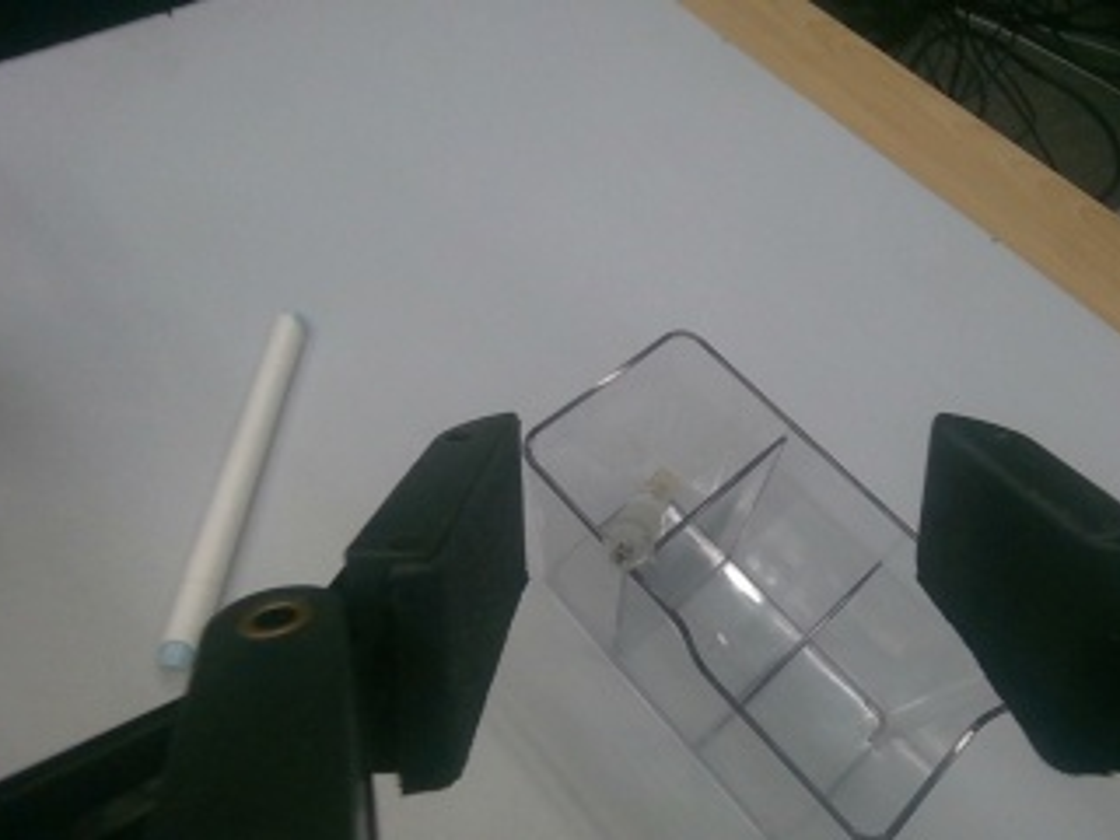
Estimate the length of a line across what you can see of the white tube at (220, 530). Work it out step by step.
Physical size ≈ 14.5 cm
Opposite edges: (173, 666), (295, 316)
Size in the image = √((295 − 173)² + (666 − 316)²) = 371 px
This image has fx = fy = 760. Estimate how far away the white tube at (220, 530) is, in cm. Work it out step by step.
Depth = focal length × physical size ÷ size in the image = 760 × 14.5 ÷ 371 = 29.7 cm
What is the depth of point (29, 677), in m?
0.25
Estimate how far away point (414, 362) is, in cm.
32.7
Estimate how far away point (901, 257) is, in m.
0.38
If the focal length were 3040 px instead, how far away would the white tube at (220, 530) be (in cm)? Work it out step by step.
Depth = focal length × physical size ÷ size in the image = 3040 × 14.5 ÷ 371 = 118.8 cm
